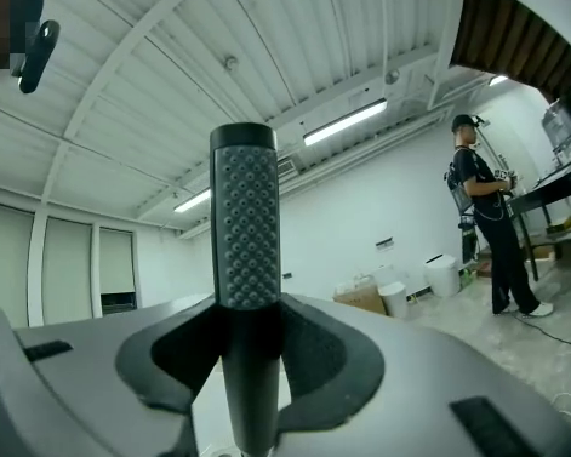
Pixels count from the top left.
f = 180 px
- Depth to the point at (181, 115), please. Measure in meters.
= 1.52
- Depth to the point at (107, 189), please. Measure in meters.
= 2.00
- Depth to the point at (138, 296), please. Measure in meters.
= 2.68
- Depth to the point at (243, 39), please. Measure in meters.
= 1.03
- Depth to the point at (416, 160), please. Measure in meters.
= 2.94
